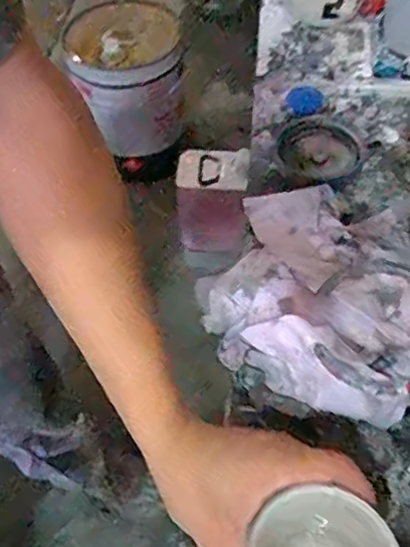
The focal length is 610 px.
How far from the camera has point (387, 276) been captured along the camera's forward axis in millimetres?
513

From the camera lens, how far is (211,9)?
1670mm

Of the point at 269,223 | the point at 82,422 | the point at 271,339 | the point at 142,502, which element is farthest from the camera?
the point at 142,502

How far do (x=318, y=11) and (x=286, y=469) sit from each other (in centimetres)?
62.2

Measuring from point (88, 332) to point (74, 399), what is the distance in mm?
555

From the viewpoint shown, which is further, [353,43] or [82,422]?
[82,422]

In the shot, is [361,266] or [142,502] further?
[142,502]

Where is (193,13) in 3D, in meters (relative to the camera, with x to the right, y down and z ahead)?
(-0.032, -0.725, 1.686)

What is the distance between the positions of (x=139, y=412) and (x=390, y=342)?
0.202 meters

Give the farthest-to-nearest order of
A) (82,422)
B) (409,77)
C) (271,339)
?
(82,422), (409,77), (271,339)

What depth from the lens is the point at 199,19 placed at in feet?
5.523

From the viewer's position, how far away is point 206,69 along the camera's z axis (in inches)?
67.12

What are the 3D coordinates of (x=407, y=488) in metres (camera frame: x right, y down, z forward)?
(0.162, 0.172, 0.492)

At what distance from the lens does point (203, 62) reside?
1701 mm

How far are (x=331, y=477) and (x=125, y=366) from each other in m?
0.151

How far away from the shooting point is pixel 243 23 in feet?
5.383

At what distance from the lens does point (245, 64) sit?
1690 mm

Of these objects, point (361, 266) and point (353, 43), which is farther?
point (353, 43)

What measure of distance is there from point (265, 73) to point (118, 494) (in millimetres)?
785

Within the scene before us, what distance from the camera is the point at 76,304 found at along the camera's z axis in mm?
410

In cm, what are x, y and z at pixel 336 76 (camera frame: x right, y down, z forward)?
(15.9, -23.9, 73.5)

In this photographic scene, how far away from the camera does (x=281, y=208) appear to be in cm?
59.1

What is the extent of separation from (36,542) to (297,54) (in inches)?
35.96
